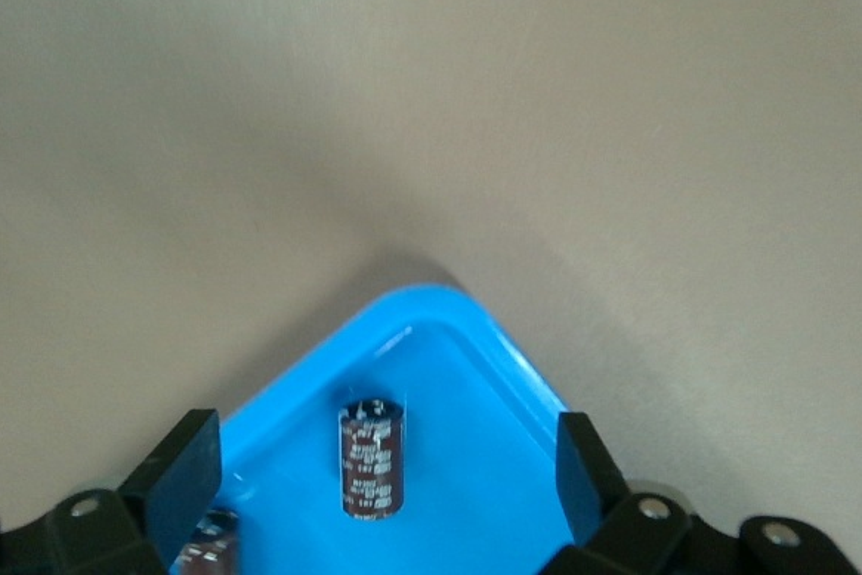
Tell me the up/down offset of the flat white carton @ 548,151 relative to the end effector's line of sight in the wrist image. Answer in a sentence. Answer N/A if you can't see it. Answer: N/A
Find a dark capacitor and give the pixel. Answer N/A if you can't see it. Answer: 370,456
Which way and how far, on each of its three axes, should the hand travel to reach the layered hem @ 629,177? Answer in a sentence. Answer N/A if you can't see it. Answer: N/A
